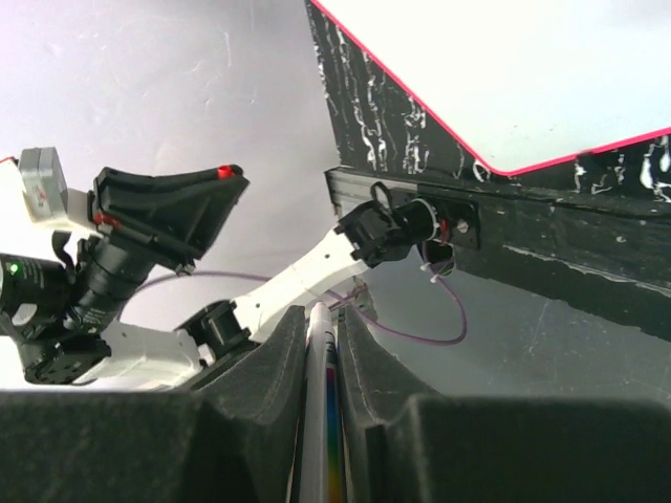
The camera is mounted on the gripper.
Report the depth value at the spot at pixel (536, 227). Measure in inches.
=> 21.0
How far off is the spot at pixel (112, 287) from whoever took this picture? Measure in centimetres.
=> 39.8
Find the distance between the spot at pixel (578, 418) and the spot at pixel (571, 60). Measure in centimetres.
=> 38.6
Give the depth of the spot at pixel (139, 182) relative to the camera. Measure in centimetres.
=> 39.3
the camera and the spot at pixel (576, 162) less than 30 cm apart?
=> no
